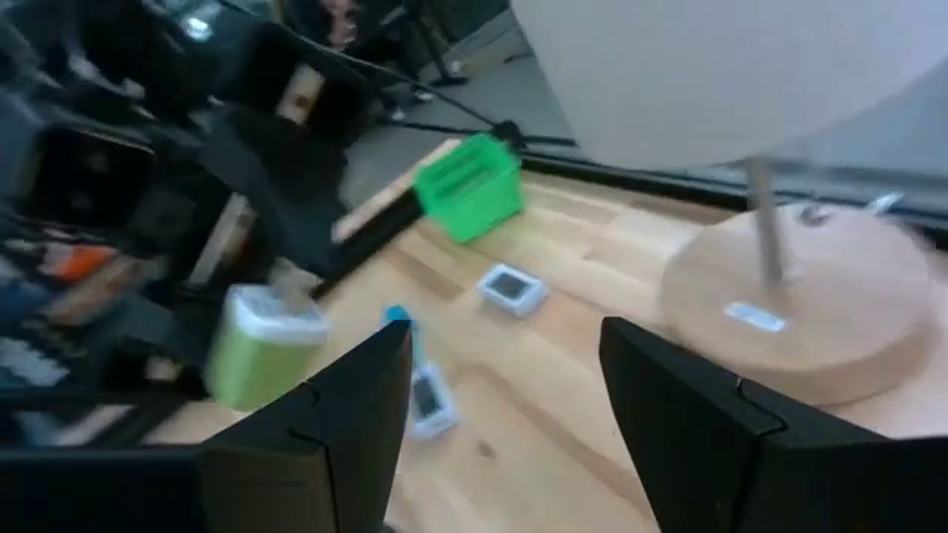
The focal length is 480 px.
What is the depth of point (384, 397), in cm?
8.1
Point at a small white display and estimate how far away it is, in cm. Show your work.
Pixel: (511, 289)
Edges: (502, 307), (522, 273)
Size in pixels = sqrt((522 - 502)**2 + (307 - 273)**2) = 39 px
Actual size ~ 3.7 cm
Distance = focal length * actual size / size in pixels = 480 * 3.7 / 39 = 45.5 cm
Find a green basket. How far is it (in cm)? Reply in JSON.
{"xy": [462, 205], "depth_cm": 53.5}
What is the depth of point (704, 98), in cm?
16.0
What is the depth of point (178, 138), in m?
0.218
